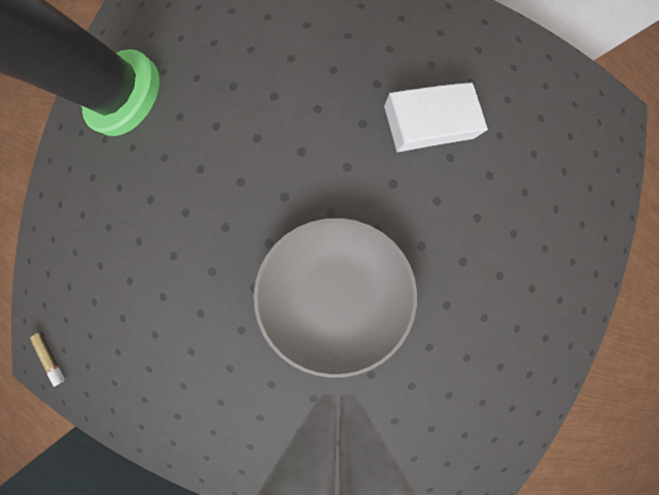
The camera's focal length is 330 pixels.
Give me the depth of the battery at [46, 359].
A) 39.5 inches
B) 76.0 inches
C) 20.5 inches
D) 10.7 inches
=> D
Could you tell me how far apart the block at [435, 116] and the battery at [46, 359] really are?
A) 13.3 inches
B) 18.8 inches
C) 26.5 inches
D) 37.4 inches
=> B
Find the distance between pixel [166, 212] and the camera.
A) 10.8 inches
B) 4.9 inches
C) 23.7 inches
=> A
